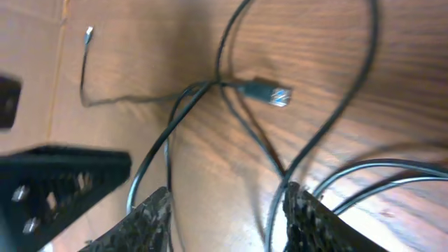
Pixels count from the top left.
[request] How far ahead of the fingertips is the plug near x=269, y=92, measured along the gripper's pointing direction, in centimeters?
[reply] 11.3 cm
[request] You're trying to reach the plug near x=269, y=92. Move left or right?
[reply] right
